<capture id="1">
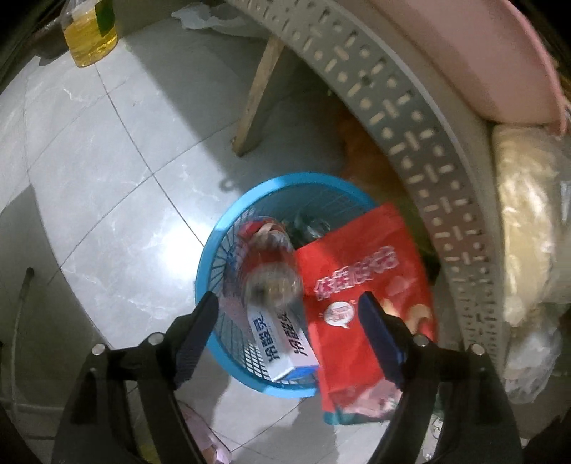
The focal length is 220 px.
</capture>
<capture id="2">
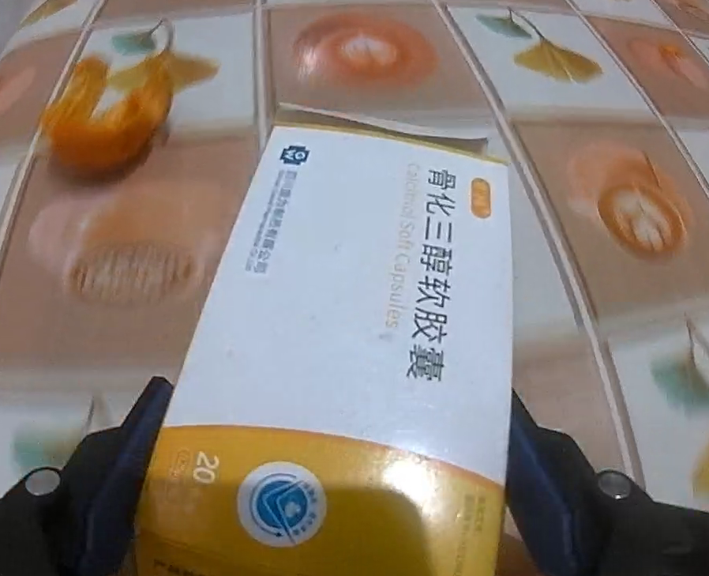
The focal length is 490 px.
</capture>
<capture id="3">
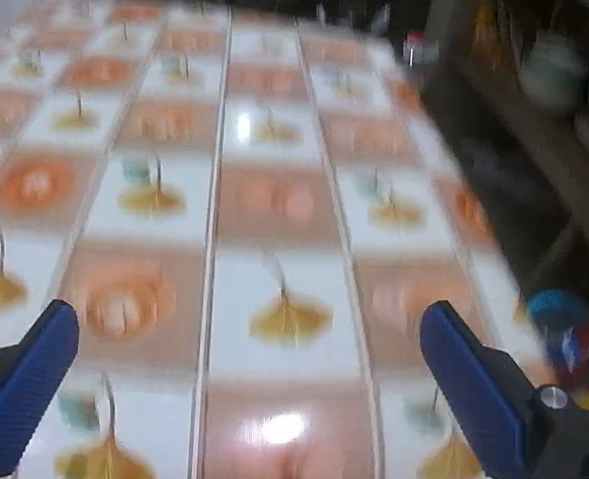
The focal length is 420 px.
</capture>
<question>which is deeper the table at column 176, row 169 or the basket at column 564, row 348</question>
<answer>basket</answer>
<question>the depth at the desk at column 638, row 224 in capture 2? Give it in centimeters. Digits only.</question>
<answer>17</answer>
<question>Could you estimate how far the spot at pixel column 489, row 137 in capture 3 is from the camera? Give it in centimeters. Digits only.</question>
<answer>127</answer>
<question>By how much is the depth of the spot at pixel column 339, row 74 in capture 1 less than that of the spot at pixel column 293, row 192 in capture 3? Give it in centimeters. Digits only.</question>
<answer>22</answer>
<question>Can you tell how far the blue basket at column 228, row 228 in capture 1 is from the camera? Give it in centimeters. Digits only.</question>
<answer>20</answer>
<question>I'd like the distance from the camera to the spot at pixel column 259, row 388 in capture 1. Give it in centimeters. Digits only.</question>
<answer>19</answer>
